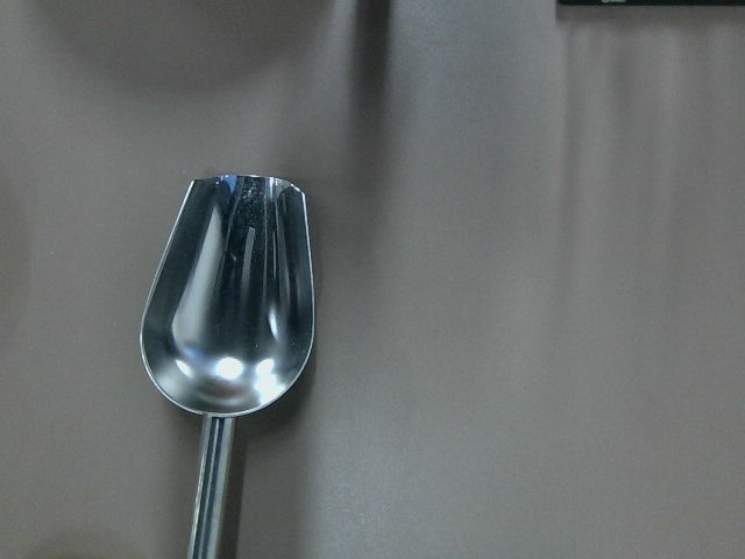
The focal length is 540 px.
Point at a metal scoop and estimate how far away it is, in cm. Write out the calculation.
Location: (226, 337)
Edges: (141, 335), (287, 387)
Size in pixels = sqrt((287 - 141)^2 + (387 - 335)^2) = 155 px
Actual size: about 8.7 cm
Distance from the camera = focal length * actual size / size in pixels = 540 * 8.7 / 155 = 30.3 cm
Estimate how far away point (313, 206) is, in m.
0.345
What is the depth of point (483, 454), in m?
0.344
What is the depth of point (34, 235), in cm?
34.2
